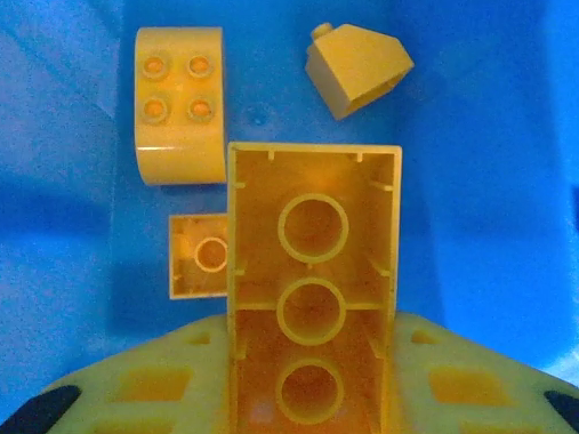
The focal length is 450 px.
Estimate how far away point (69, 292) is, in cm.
14.8
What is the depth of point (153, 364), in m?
0.070
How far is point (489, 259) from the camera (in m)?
0.127
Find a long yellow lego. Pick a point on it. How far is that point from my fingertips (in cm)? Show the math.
Where the fingertips would meet: at (308, 342), depth ≈ 9.3 cm
Long yellow lego: at (314, 295), depth ≈ 8.7 cm
Forward = object depth − fingertip depth = 8.7 − 9.3 = -0.6 cm
Right of the fingertips ≈ 0.1 cm
Down from the fingertips ≈ -1.1 cm
Straight-line distance = √(forward² + right² + down²) = √((-0.6)² + 0.1² + (-1.1)²) = 1.3 cm
